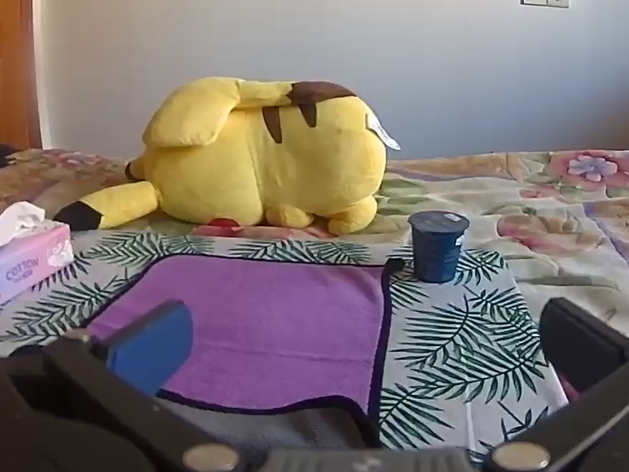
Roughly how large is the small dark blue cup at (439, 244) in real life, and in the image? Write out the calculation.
Real size ~ 8.1 cm
Edges: (439, 211), (439, 283)
Apparent size = 283 - 211 = 72 px
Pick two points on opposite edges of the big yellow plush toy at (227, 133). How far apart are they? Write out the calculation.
Real size ~ 21.3 cm
Edges: (226, 218), (228, 78)
Apparent size = sqrt((228 - 226)**2 + (218 - 78)**2) = 140 px
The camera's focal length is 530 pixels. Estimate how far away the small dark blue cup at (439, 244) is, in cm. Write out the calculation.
Depth = focal length * real size / apparent size = 530 * 8.1 / 72 = 59.6 cm
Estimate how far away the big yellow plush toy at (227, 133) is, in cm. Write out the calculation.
Depth = focal length * real size / apparent size = 530 * 21.3 / 140 = 80.6 cm
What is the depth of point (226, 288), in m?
0.54
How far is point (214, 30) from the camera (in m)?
1.74
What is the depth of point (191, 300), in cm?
51.1
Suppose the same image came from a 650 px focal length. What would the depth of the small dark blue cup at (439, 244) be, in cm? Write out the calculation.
Depth = focal length * real size / apparent size = 650 * 8.1 / 72 = 73.1 cm
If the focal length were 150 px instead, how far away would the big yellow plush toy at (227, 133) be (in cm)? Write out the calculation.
Depth = focal length * real size / apparent size = 150 * 21.3 / 140 = 22.8 cm
